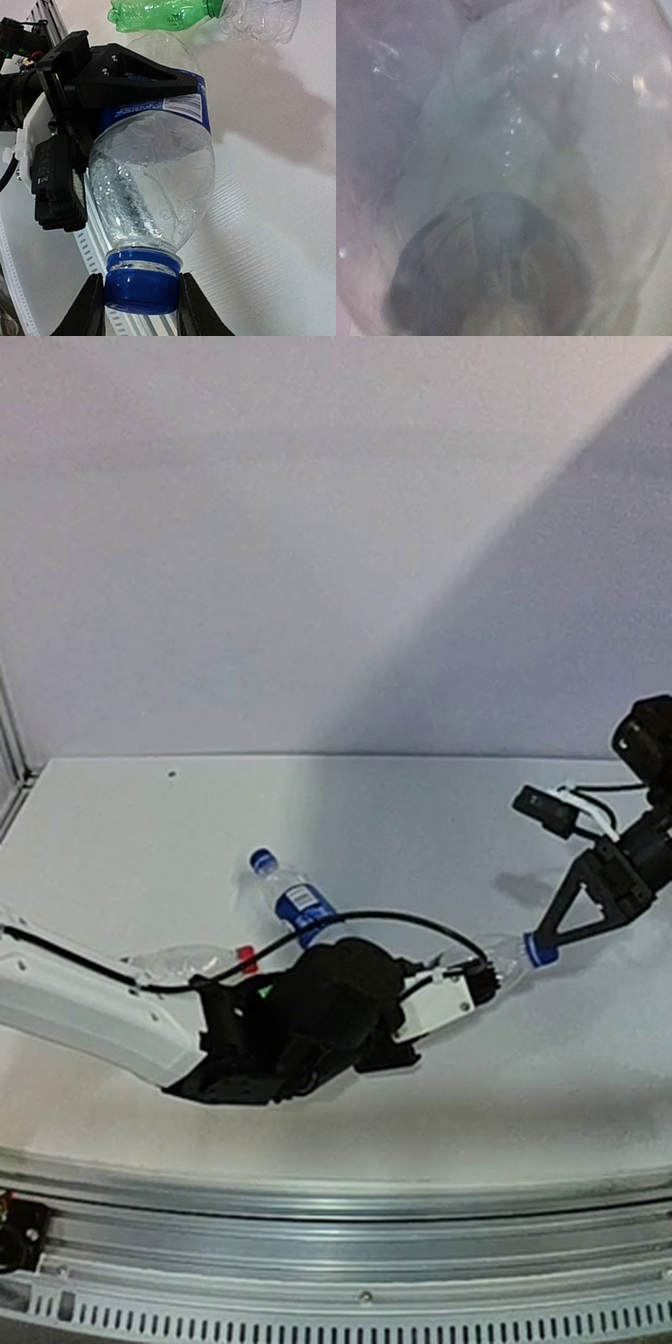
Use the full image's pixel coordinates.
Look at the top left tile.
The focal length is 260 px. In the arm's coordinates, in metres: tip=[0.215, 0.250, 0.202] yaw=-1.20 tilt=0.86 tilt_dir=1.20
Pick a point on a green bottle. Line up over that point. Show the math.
Green bottle: at (159, 9)
Going straight down, the gripper lands at: (263, 217)
Gap right in the picture ≈ -0.089 m
Gap up in the picture ≈ 0.254 m
Picture right, in the arm's axes = (cos(yaw), sin(yaw)) = (cos(-1.20), sin(-1.20)) = (0.362, -0.932)
Picture up, in the arm's axes = (-sin(yaw), cos(yaw)) = (0.932, 0.362)
Move = gap right × picture right + gap up × picture up = -0.089 × (0.362, -0.932) + 0.254 × (0.932, 0.362) = (0.205, 0.175) m
New position = tip + move = (0.215, 0.250) + (0.205, 0.175) = (0.420, 0.425) m
Distance to move = √(0.205² + 0.175²) = 0.270 m
Lined up to begin with (within 0.02 m)? 0.270 ≥ 0.02, so no
